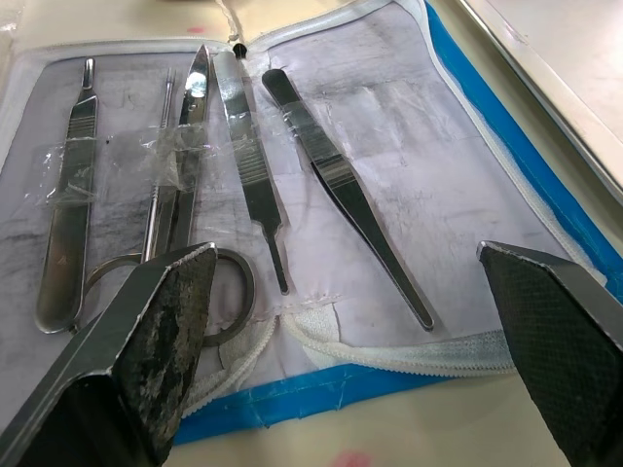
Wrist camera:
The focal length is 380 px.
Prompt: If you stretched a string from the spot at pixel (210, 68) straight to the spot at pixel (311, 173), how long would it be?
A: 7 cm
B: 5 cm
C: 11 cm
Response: A

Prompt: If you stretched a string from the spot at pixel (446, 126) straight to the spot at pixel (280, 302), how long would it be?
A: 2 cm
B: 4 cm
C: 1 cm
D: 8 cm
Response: D

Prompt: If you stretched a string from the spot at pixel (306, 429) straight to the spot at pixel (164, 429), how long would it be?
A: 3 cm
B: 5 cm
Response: A

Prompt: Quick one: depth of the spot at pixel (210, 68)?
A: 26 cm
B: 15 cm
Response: B

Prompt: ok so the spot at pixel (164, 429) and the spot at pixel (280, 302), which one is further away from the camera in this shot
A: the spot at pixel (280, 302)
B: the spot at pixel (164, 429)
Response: A

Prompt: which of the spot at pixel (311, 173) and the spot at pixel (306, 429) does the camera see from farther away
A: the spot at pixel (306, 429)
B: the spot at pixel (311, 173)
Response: B

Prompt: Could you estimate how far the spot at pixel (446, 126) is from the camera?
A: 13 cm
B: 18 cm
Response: A

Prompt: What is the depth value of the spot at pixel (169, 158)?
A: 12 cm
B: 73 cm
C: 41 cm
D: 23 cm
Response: A

